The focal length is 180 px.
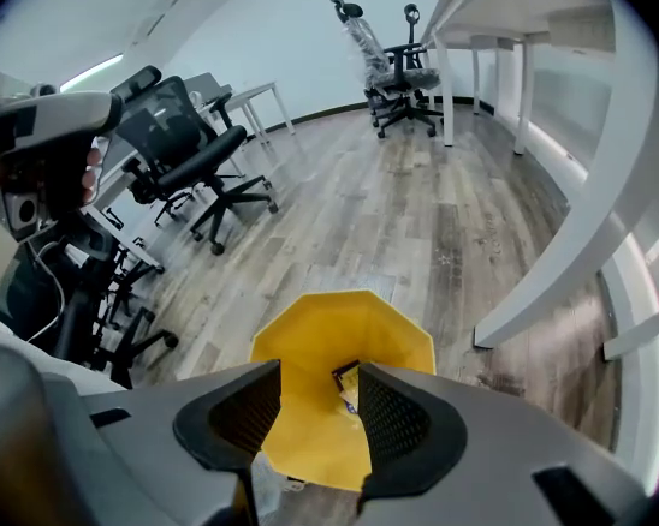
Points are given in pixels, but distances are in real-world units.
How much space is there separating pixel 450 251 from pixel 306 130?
2502 mm

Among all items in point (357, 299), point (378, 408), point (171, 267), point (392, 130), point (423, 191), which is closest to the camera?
point (378, 408)

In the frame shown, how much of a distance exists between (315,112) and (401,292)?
3.210 m

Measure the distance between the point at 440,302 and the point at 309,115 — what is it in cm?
332.0

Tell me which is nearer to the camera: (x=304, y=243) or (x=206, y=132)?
(x=304, y=243)

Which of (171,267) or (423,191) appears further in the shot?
(171,267)

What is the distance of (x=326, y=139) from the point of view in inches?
62.96

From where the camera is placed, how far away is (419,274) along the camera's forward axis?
1.707ft

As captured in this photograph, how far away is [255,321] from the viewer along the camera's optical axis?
57.6 centimetres

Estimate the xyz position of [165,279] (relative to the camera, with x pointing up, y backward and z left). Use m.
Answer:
(-0.094, -0.960, 1.104)

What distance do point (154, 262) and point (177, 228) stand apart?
597 millimetres

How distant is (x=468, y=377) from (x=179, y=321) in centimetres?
109.8

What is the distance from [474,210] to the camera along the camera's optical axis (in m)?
0.608

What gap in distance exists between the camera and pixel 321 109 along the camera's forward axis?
242.1cm

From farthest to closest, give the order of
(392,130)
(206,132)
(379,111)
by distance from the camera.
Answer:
(379,111) → (392,130) → (206,132)

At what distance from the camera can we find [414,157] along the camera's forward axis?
96.2 centimetres

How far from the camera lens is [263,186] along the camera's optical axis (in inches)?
49.62

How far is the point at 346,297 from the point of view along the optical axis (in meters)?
0.226

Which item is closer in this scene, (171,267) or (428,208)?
(428,208)

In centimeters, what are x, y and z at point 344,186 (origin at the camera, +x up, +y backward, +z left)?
(40.6, -93.7, -8.2)

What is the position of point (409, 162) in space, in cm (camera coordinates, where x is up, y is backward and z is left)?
(57.3, -93.6, -45.6)

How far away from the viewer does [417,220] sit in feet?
2.142

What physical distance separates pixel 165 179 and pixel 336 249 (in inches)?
31.08
